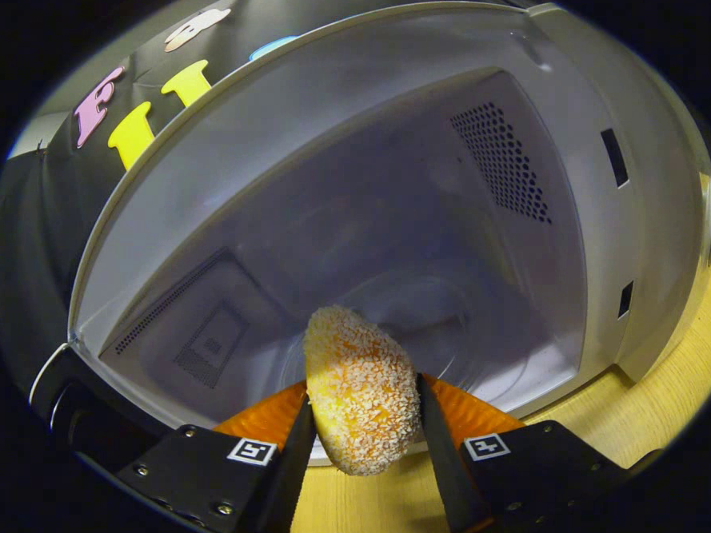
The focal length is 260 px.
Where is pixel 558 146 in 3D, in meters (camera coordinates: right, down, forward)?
(0.067, -0.046, 0.055)

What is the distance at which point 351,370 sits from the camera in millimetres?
104

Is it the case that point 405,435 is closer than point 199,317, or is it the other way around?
point 405,435

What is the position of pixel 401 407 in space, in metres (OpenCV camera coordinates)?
(0.020, 0.071, 0.097)

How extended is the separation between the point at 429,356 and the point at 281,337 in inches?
8.17

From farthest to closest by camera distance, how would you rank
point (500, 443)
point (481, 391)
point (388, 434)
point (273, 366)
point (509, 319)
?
point (273, 366) → point (509, 319) → point (481, 391) → point (388, 434) → point (500, 443)

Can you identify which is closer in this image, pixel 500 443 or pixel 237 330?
pixel 500 443

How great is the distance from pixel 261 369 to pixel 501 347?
25.1cm

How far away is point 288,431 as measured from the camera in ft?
0.254

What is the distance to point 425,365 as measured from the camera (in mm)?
185

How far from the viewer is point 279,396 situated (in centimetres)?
10.6

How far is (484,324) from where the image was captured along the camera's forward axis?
18.4cm

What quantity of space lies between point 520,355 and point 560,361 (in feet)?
0.103

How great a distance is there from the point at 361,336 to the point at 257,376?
206 mm

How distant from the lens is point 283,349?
11.81 inches

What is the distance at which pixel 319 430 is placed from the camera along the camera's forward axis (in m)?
0.095

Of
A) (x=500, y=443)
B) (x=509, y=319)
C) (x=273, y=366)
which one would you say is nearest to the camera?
(x=500, y=443)

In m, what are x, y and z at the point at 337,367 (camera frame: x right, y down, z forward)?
(-0.009, 0.051, 0.106)

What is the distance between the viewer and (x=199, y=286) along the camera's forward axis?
0.870 feet

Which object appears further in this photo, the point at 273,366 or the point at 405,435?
the point at 273,366

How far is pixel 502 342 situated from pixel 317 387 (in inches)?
5.36

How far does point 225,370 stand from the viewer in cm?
22.7

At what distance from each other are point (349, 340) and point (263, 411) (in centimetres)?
5.6
